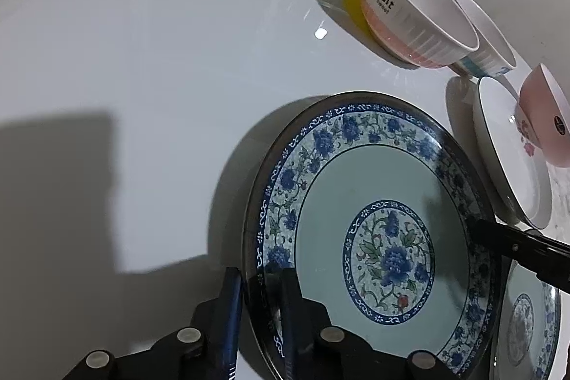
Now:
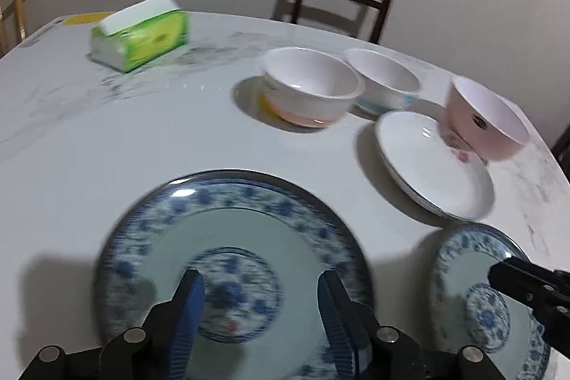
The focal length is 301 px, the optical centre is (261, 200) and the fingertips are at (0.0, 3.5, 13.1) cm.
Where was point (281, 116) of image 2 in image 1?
[377, 35]
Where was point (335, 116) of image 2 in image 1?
[441, 61]
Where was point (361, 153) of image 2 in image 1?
[454, 112]
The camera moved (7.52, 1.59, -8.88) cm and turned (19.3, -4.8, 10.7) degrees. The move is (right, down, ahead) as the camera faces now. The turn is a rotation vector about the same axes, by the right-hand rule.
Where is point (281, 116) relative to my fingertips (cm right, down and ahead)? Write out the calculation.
In image 1: (377, 35)
Lens distortion: too large to triangulate
Estimated depth ≈ 32.2 cm
Right of the camera ≈ 2.2 cm
Down from the camera ≈ -9.3 cm
From the fingertips = (right, down, depth) − fingertips = (2.2, -9.3, 32.2) − (0.0, 3.5, 13.1) = (2.2, -12.8, 19.1) cm
Would closing now pinch that exact spot? no
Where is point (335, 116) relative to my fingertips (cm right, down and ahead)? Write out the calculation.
In image 1: (441, 61)
Lens distortion: too large to triangulate
Estimated depth ≈ 30.5 cm
Right of the camera ≈ 7.8 cm
Down from the camera ≈ -9.0 cm
From the fingertips = (right, down, depth) − fingertips = (7.8, -9.0, 30.5) − (0.0, 3.5, 13.1) = (7.8, -12.5, 17.4) cm
Would closing now pinch that exact spot? no
